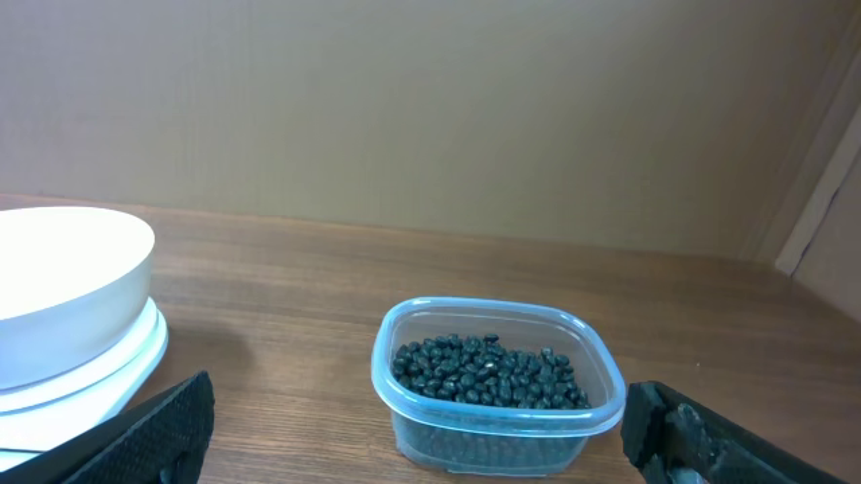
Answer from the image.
Prompt: To fix the centring error on the white scale at <51, 409>, should the camera be rotated right or left?
Response: left

Prompt: To set a cup down as far from the white bowl at <76, 249> as possible, which side of the image should it go on, left or right?
Response: right

Prompt: Measured horizontally, which side edge of the photo is a longer distance from the white scale at <51, 409>: right or left?
Response: right

Prompt: If the white bowl at <76, 249> were shoved to the right across the picture, would it head toward the middle or the edge?
Response: the middle

